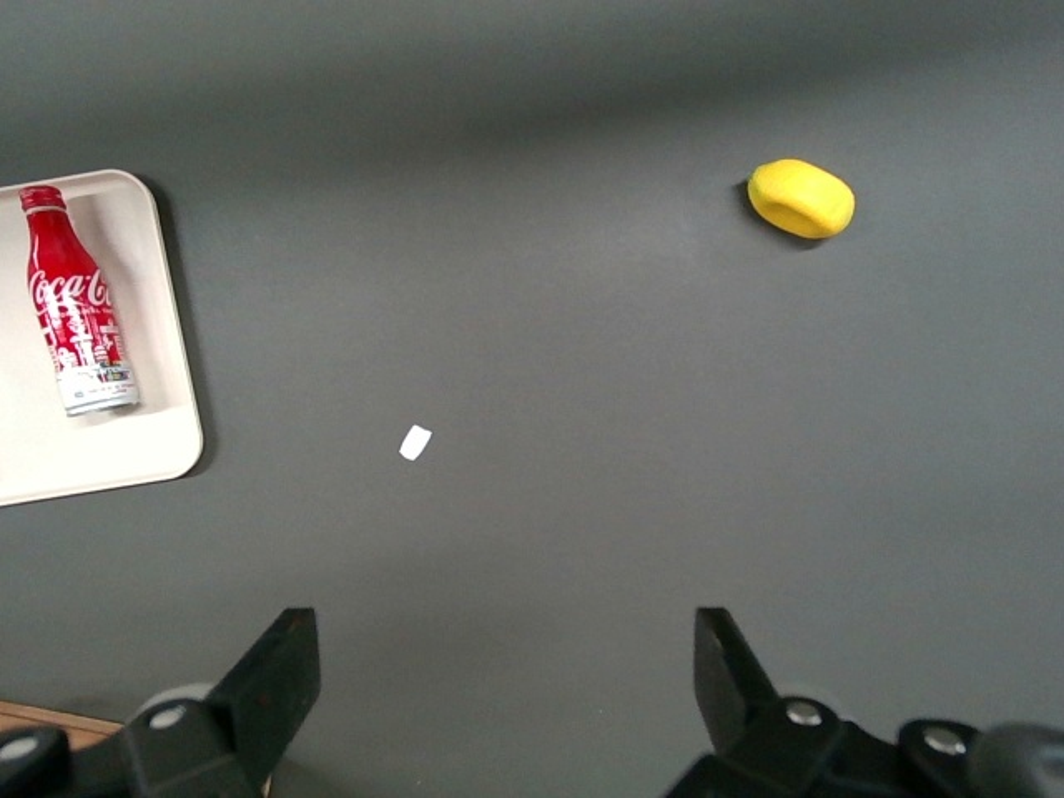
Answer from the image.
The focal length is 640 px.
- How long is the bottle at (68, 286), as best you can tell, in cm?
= 18.9
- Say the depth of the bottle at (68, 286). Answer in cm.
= 52.0
